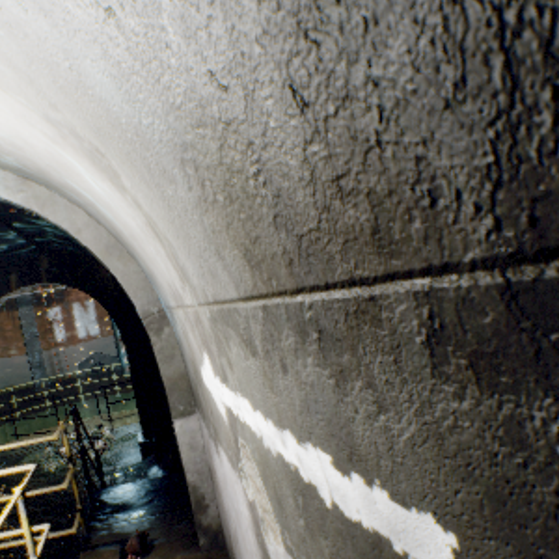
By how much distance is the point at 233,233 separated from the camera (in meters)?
1.38

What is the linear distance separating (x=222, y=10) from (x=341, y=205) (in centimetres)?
31

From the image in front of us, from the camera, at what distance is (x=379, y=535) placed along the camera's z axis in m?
1.19

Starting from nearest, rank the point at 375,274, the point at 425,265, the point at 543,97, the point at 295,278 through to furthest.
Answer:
the point at 543,97 < the point at 425,265 < the point at 375,274 < the point at 295,278

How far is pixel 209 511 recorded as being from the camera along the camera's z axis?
5158 millimetres

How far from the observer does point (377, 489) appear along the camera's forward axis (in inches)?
44.6

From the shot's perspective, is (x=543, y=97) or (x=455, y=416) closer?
(x=543, y=97)

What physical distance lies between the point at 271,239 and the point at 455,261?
534mm

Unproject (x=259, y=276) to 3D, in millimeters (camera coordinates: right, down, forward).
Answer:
(-51, 1, 1364)

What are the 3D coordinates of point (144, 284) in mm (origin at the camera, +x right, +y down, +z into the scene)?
(-1195, 53, 5142)

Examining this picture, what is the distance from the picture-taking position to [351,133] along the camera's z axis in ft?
2.51

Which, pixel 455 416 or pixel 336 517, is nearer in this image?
pixel 455 416

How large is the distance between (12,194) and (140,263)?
1.31m

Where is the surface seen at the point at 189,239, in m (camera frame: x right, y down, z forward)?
(-0.30, -0.12, 1.93)

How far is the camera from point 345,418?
3.88 ft

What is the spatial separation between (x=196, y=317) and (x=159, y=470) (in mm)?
8438

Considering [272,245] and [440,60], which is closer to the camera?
[440,60]

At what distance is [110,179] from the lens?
105 inches

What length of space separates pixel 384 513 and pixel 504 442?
0.47 m

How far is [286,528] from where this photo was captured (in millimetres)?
2077

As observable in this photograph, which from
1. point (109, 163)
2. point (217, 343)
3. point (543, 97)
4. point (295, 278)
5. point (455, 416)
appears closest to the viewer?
point (543, 97)

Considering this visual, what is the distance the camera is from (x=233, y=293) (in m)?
1.68

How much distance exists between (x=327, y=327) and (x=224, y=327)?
105 cm
